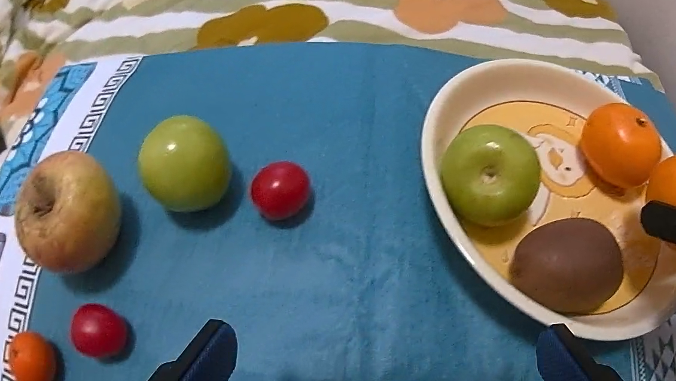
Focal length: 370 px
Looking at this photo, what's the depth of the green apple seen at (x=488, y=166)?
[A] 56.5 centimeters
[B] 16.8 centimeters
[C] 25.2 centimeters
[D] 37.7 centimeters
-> B
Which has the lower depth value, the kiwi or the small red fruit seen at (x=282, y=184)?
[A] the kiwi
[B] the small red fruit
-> A
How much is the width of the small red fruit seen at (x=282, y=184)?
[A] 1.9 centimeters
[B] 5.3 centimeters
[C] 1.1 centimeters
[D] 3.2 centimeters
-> D
